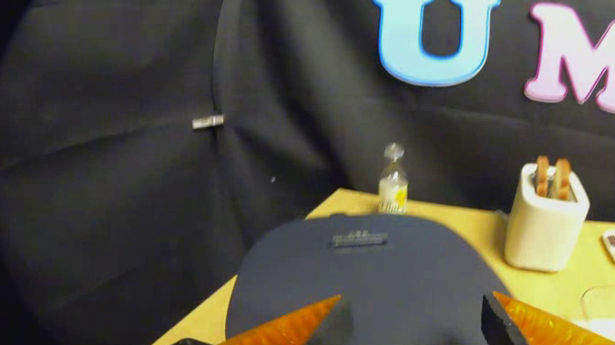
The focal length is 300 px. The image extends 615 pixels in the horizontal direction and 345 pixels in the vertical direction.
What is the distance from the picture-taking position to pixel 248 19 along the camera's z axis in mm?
870

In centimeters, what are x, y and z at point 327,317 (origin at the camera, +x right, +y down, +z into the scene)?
(0.4, 7.6, 12.3)

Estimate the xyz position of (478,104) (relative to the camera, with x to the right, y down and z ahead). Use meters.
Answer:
(0.417, -0.201, 0.617)

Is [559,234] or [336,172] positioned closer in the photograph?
[559,234]

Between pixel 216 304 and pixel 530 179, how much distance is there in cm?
63.0

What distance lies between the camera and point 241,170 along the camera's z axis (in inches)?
38.52

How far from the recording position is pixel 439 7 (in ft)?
1.931

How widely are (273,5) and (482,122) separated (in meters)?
0.773

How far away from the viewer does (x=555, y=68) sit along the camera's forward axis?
0.475m

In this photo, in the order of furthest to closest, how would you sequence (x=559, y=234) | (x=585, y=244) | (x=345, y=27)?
(x=345, y=27) → (x=585, y=244) → (x=559, y=234)

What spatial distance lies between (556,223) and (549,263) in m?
0.101

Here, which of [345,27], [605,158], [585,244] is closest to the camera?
[585,244]

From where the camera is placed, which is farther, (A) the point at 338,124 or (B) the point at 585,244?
(A) the point at 338,124

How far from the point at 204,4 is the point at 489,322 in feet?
3.537

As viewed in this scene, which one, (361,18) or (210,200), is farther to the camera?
(210,200)

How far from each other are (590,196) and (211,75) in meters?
1.240

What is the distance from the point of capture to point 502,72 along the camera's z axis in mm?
558

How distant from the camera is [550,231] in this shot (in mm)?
344

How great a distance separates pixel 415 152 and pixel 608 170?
22.12 inches

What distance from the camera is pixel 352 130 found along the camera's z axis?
814 millimetres

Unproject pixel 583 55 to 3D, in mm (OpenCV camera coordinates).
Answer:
(639, -350, 416)

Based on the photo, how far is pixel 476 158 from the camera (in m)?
0.662

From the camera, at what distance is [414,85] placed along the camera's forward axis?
2.273 ft
